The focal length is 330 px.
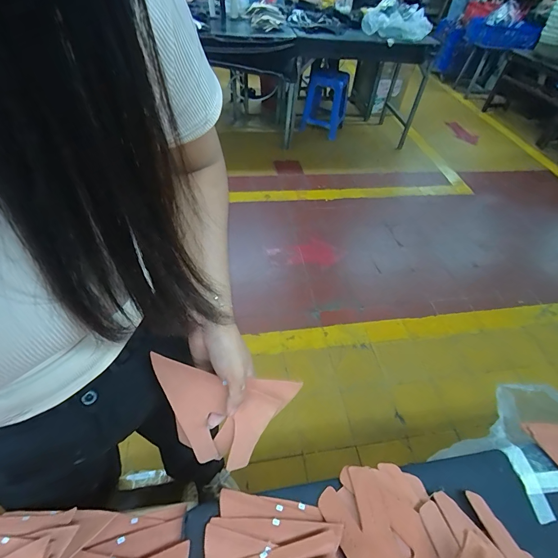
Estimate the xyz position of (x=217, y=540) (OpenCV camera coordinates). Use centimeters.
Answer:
(-7.0, 29.9, 37.3)

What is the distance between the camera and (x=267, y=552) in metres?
0.359

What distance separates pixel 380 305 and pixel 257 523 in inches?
53.57

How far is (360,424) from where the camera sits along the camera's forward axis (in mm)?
1240

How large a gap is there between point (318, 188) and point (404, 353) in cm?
124.6

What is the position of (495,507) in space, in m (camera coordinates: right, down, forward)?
(0.290, 0.307, 0.438)

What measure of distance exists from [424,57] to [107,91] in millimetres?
2568

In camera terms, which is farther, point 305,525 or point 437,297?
point 437,297

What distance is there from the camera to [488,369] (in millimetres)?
1374

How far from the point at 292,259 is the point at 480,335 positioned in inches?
37.95

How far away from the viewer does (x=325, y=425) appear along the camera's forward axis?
1233mm

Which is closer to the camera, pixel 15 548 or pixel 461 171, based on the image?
pixel 15 548

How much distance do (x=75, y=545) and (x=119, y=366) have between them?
219 mm

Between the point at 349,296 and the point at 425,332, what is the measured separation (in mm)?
380

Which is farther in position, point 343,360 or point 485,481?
point 343,360

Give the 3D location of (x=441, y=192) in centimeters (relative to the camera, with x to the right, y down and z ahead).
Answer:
(113.3, -60.2, 227.6)

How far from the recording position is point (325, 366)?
1377 millimetres

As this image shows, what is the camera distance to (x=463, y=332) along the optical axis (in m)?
1.504

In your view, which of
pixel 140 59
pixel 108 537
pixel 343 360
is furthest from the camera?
pixel 343 360

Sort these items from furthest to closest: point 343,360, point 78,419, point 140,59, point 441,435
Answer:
point 343,360 → point 441,435 → point 78,419 → point 140,59

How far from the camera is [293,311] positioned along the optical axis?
152.7 cm

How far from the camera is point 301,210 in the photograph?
2074mm

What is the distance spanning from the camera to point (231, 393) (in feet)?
1.216
